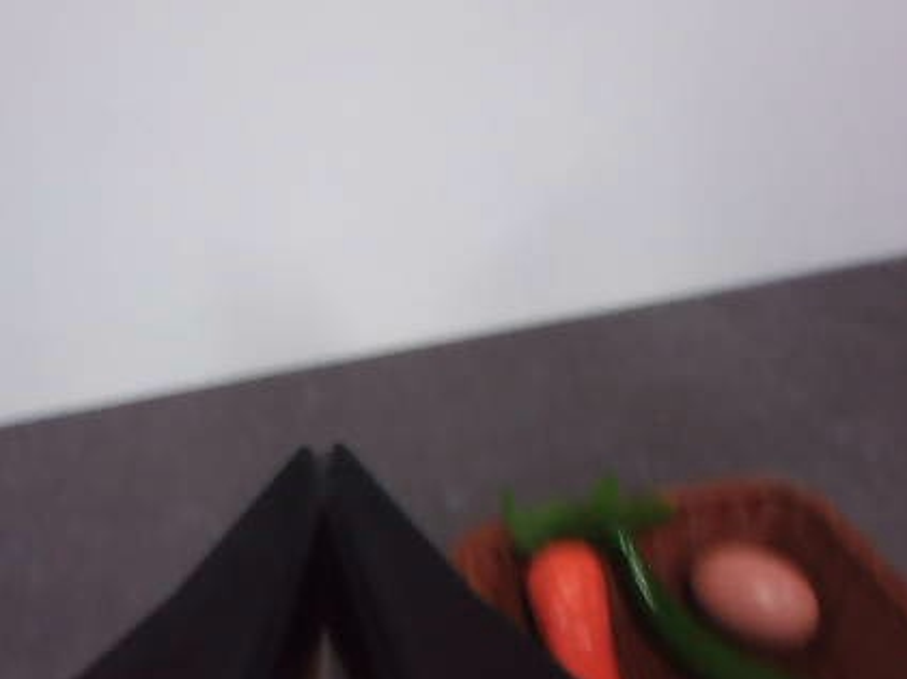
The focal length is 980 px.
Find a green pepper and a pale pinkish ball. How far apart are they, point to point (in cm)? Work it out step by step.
Green pepper: at (740, 677), depth ≈ 44.4 cm
Pale pinkish ball: at (755, 593), depth ≈ 47.2 cm
Offset in the image plane ≈ 3.4 cm
Depth offset = 47.2 − 44.4 = 2.8 cm
Distance = √(offset in the image plane² + depth offset²) = √(3.4² + 2.8²) = 4.4 cm
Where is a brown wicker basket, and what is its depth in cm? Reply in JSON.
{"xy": [869, 585], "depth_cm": 45.6}
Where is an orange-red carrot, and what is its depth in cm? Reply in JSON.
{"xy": [571, 613], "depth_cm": 45.7}
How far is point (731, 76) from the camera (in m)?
0.773
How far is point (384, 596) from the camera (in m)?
0.085
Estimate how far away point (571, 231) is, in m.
0.809
